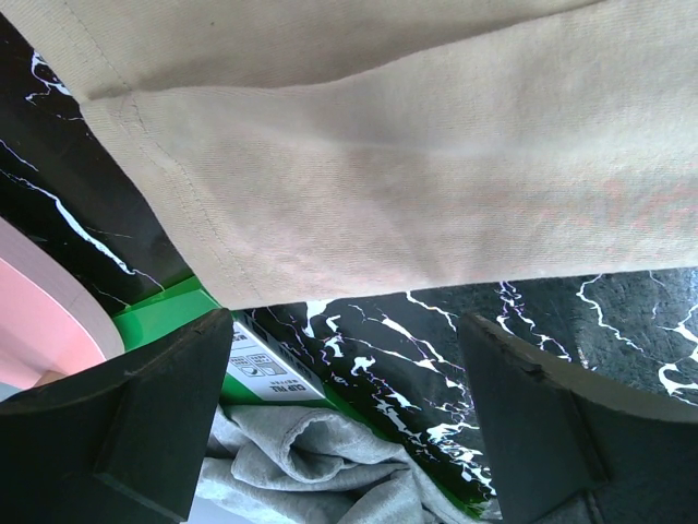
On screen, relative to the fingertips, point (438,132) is higher.
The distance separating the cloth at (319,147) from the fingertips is 0.059 m.
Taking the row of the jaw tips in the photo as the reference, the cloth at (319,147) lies above it.
